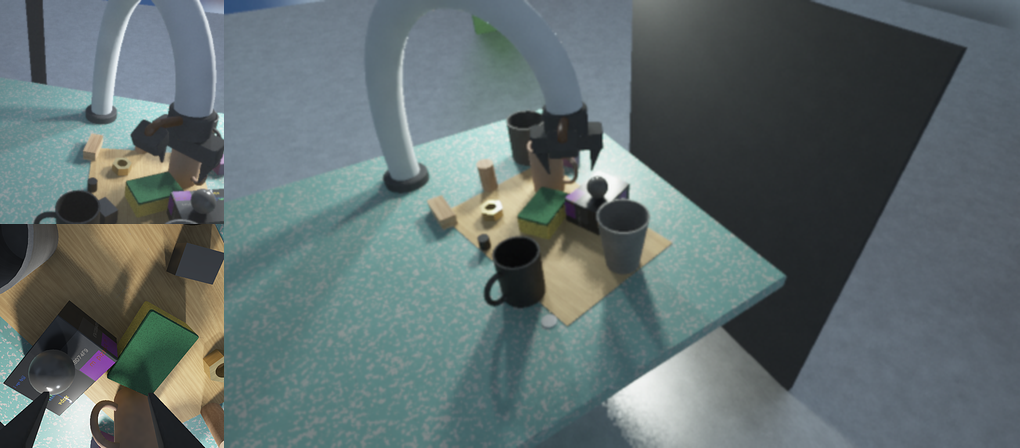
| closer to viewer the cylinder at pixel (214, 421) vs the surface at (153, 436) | the surface at (153, 436) |
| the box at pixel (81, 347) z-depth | 19.7 centimeters |
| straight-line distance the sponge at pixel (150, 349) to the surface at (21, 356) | 17.9 centimeters |
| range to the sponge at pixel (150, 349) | 21.6 centimeters |
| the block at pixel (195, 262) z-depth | 18.4 centimeters |
